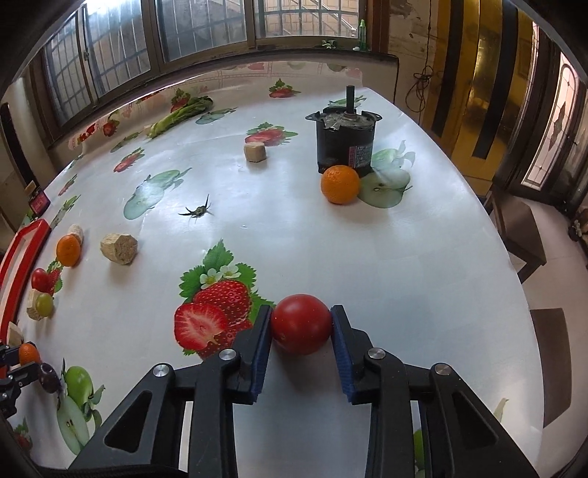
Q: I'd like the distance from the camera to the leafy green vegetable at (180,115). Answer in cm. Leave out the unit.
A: 37.3
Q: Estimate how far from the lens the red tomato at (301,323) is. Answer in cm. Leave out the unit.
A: 10.1
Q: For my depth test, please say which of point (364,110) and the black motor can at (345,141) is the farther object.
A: point (364,110)
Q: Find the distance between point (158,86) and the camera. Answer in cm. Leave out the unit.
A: 86.6
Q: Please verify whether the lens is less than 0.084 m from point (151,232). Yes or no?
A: No
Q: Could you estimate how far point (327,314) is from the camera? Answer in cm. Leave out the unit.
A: 10.9
